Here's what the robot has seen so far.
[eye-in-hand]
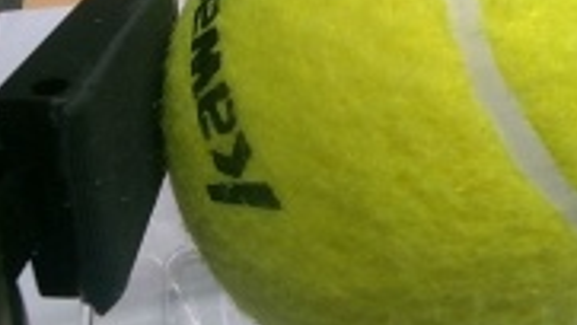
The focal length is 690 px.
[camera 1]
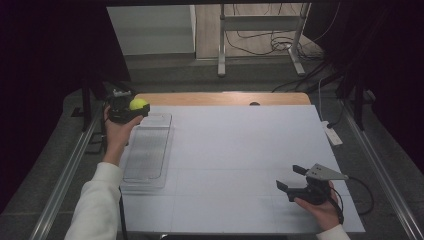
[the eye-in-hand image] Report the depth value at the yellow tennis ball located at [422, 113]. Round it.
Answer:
7 cm
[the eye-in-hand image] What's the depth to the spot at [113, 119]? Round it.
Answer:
9 cm
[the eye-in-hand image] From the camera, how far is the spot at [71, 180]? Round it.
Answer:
8 cm
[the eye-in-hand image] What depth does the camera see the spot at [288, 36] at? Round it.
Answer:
8 cm
